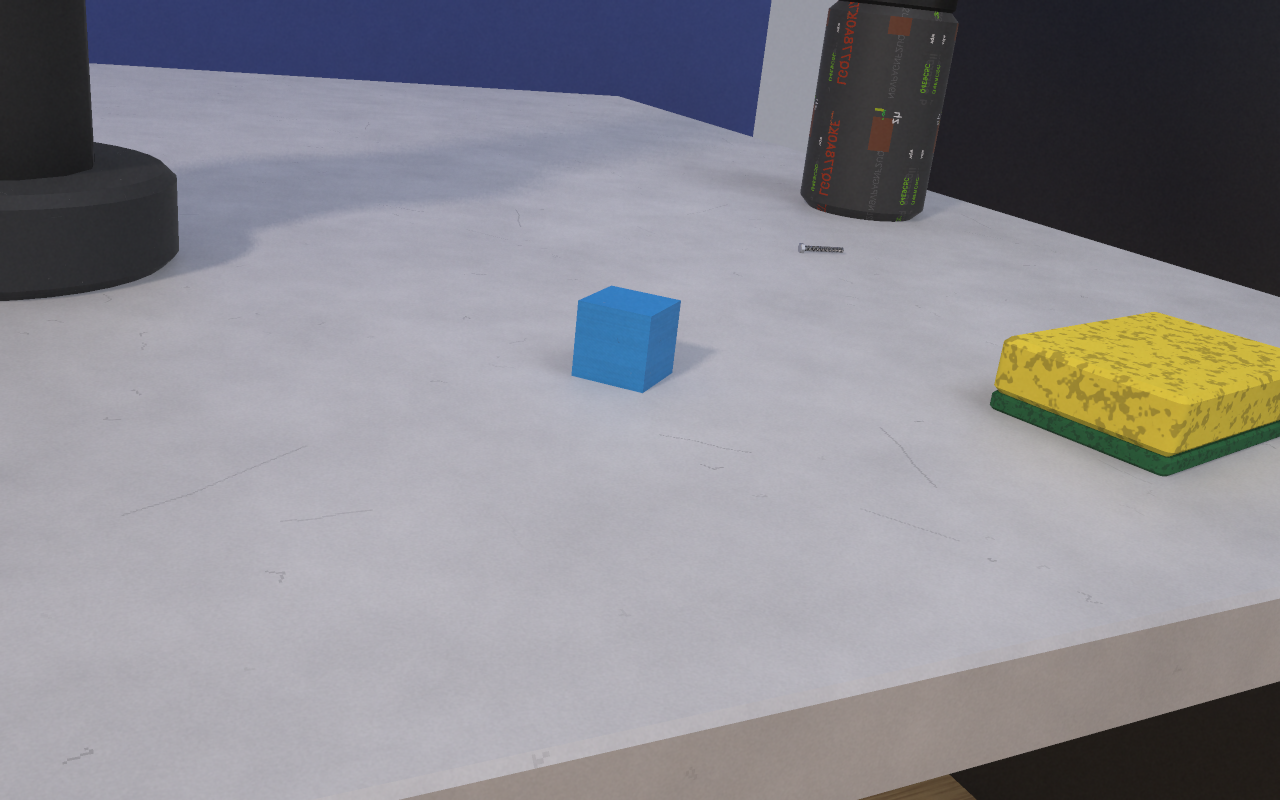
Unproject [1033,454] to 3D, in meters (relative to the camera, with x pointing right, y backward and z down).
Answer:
(0.119, -0.343, 0.016)

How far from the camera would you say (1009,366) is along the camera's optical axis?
14.62 inches

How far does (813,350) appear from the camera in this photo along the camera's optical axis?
42.2cm

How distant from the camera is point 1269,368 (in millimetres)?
369

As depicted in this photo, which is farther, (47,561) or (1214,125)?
(1214,125)

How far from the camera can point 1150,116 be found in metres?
1.02

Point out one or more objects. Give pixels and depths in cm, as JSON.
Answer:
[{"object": "cube", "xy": [625, 338], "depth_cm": 35.5}, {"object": "sponge", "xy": [1144, 389], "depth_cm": 33.7}]

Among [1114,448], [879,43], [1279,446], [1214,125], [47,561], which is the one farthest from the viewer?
[1214,125]

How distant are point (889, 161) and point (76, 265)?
1.507 ft

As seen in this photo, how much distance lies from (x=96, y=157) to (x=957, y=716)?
1.250 feet

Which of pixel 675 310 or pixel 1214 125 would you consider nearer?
pixel 675 310

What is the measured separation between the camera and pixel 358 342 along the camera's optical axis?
37.5cm

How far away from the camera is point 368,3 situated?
3728 mm

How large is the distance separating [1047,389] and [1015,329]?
12.8cm

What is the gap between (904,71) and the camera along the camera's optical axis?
0.66 meters

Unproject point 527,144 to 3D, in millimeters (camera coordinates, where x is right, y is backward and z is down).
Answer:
(-84, -847, -190)

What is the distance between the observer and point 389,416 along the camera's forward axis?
12.49 inches

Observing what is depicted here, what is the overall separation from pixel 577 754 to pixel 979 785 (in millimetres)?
1214
